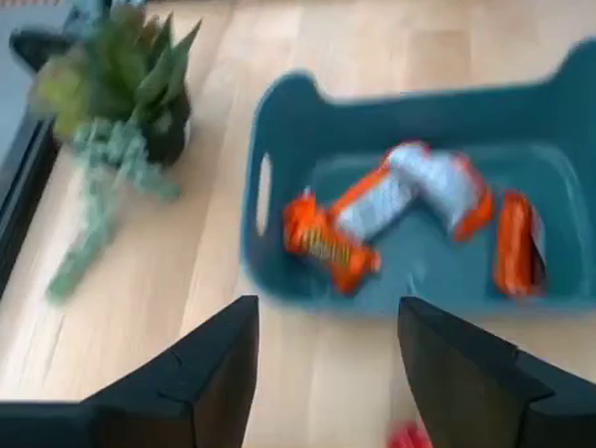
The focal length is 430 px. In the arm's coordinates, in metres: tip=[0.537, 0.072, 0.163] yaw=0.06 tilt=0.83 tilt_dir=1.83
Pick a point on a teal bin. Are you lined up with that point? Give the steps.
Teal bin: at (545, 132)
Spot straight below the gripper: (375, 390)
Offset right in the image: about 0.121 m
Offset up in the image: about 0.150 m
Image right, in the arm's axes = (cos(yaw), sin(yaw)) = (cos(0.06), sin(0.06)) = (0.998, 0.060)
Image up, in the arm's axes = (-sin(yaw), cos(yaw)) = (-0.060, 0.998)
Move = offset right * image right + offset up * image up = 0.121 * (0.998, 0.060) + 0.150 * (-0.060, 0.998) = (0.112, 0.157) m
Goal = tip + move = (0.537, 0.072) + (0.112, 0.157) = (0.649, 0.229) m
Distance to move = sqrt(0.112^2 + 0.157^2) = 0.193 m
Lined up (within 0.02 m)? 0.193 >= 0.02, so no
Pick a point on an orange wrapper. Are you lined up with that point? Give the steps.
Orange wrapper: at (313, 240)
Spot straight below the gripper: (375, 390)
Offset right in the image: about -0.028 m
Offset up in the image: about 0.082 m
Image right, in the arm's axes = (cos(yaw), sin(yaw)) = (cos(0.06), sin(0.06)) = (0.998, 0.060)
Image up, in the arm's axes = (-sin(yaw), cos(yaw)) = (-0.060, 0.998)
Move = offset right * image right + offset up * image up = -0.028 * (0.998, 0.060) + 0.082 * (-0.060, 0.998) = (-0.033, 0.080) m
Goal = tip + move = (0.537, 0.072) + (-0.033, 0.080) = (0.504, 0.152) m
Distance to move = sqrt((-0.033)^2 + 0.080^2) = 0.087 m
Lined up (within 0.02 m)? 0.087 >= 0.02, so no
